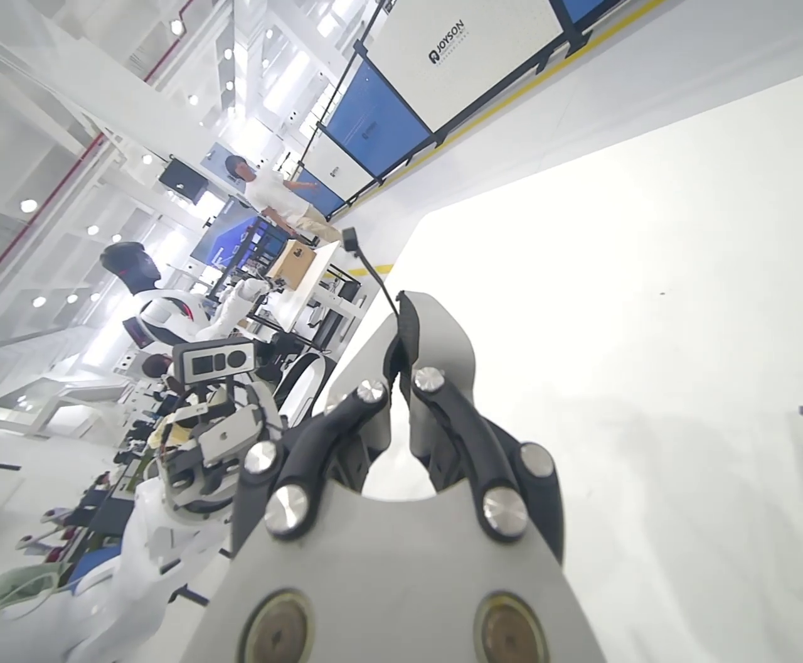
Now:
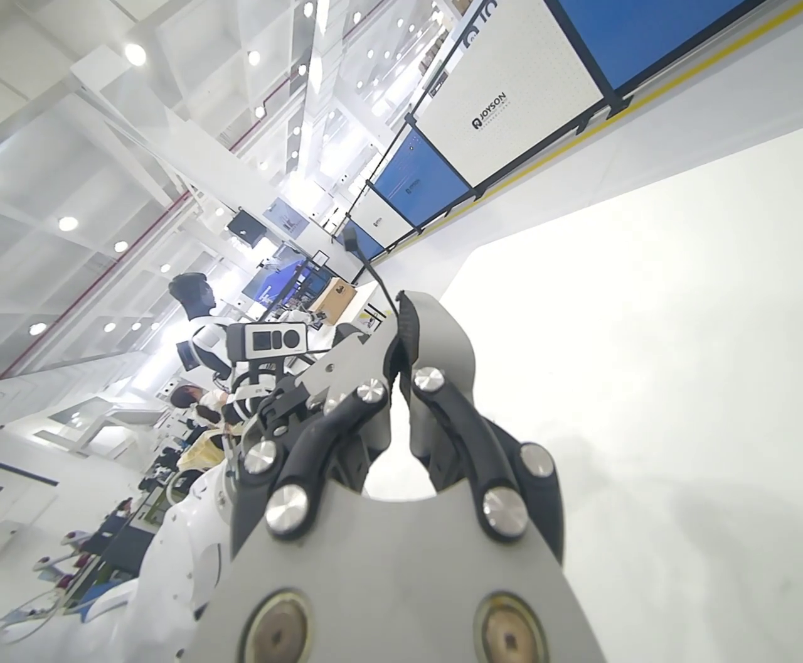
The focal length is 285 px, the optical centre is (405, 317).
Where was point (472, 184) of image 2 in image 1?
[432, 129]
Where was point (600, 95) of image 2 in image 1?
[559, 29]
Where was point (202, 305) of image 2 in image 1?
[144, 278]
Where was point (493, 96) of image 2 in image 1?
[450, 24]
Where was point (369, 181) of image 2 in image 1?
[320, 123]
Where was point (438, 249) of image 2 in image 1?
[399, 202]
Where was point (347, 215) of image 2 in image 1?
[300, 163]
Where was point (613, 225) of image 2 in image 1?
[539, 205]
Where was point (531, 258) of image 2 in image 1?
[472, 232]
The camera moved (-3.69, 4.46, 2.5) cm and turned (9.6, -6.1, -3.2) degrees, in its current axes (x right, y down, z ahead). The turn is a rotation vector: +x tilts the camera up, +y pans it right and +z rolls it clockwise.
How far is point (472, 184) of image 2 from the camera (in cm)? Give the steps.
Match in image 1: (432, 129)
Lens distortion: small
Without the rotation = (432, 129) rotated by (-9.6, 6.1, 3.2) degrees = (468, 191)
Parallax in y = 191 - 184 = 7 px, too small to triangulate
Estimated depth ~ 286.5 cm
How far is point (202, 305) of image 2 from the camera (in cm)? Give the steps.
Match in image 1: (144, 278)
Lens distortion: too large to triangulate
Estimated depth ~ 150.6 cm
